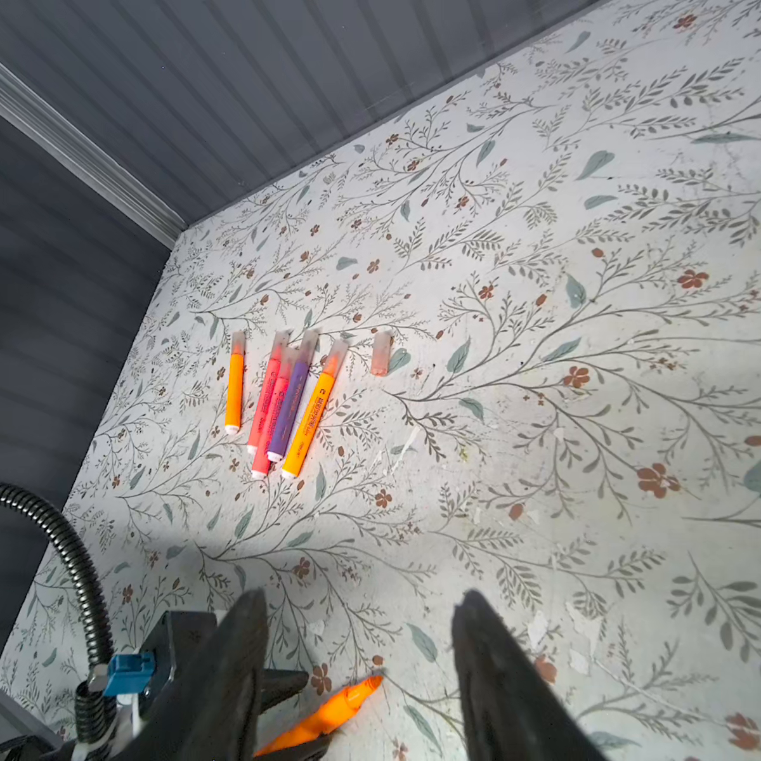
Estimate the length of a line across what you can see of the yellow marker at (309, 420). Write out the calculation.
True size ≈ 13.7 cm
Endpoints: (287, 477), (342, 340)
Size in pixels = √((342 - 287)² + (477 - 340)²) = 148 px
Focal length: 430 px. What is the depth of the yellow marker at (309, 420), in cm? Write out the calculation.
Depth = focal length · true size / size in pixels = 430 · 13.7 / 148 = 39.8 cm
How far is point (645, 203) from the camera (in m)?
0.313
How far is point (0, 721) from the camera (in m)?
0.492
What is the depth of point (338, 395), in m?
0.409
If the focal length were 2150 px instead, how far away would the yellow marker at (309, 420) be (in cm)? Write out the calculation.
Depth = focal length · true size / size in pixels = 2150 · 13.7 / 148 = 199.0 cm
